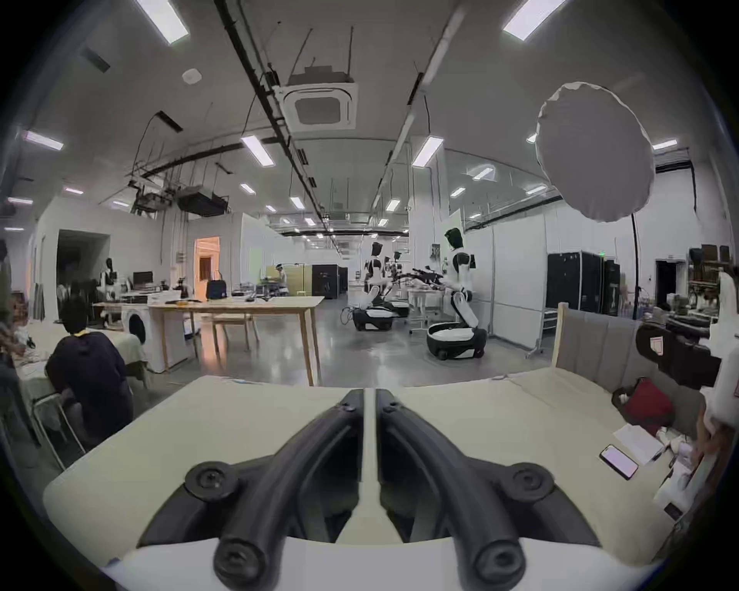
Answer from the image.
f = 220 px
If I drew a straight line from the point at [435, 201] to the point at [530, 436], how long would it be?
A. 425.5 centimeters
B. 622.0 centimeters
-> B
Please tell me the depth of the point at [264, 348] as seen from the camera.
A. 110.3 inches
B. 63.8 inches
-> A
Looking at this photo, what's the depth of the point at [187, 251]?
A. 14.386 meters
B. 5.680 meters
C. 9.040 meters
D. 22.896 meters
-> B
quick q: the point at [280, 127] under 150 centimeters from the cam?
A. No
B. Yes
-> A
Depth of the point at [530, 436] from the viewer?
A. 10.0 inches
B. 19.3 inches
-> B
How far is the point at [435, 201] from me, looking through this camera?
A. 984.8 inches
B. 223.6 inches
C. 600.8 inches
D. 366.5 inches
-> B
